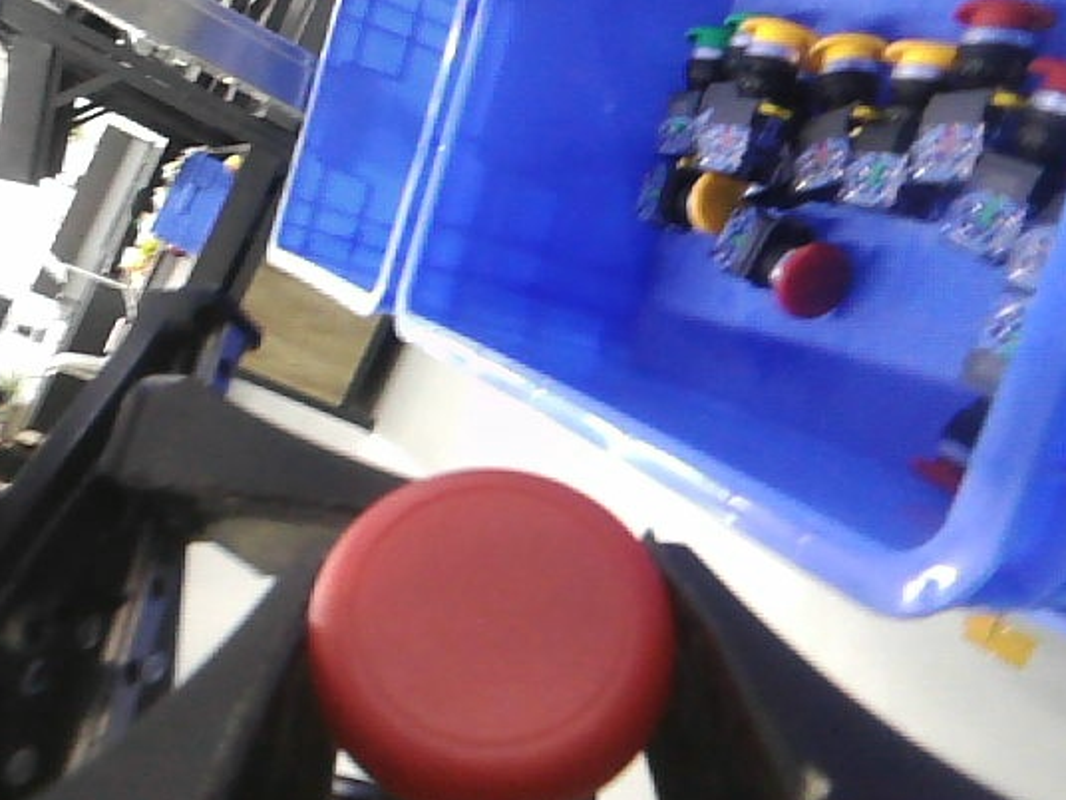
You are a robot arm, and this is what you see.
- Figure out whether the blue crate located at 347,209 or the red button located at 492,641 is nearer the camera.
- The red button
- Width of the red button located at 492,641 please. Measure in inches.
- About 1.3 inches
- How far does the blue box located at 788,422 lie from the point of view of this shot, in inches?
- About 18.9 inches
